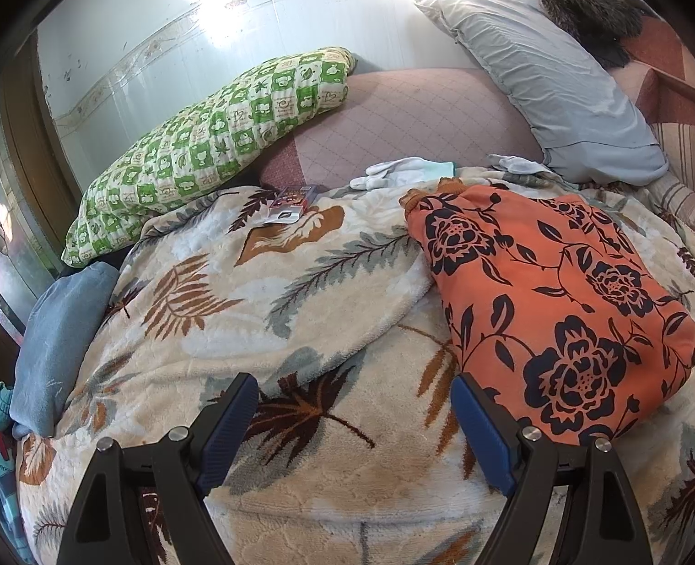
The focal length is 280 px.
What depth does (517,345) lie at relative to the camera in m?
0.138

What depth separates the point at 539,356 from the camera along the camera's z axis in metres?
0.130

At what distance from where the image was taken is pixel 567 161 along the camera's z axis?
311 millimetres

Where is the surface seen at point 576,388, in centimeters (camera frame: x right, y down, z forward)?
(13.5, 6.0, 11.5)

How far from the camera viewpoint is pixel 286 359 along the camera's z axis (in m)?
0.225

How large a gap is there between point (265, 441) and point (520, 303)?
0.201 meters

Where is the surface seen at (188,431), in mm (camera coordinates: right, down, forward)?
(-50, 45, 68)

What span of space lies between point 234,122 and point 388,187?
27.2cm

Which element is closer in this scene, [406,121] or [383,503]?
[383,503]

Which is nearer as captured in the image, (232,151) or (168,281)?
(168,281)

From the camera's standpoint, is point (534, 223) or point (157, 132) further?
point (157, 132)

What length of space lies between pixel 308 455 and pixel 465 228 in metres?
0.213

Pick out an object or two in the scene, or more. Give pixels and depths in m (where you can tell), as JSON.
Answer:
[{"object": "blanket", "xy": [244, 316], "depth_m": 0.280}, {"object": "blue cloth", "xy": [56, 334]}, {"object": "small packet", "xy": [292, 203], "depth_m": 0.423}, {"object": "green checked pillow", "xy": [207, 142], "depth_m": 0.371}]

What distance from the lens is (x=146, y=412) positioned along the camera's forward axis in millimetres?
198

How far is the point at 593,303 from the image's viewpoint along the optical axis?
0.148 m

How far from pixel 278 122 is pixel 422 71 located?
0.329 metres

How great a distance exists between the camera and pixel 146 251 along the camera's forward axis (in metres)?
0.424

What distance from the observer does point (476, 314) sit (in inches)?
6.73
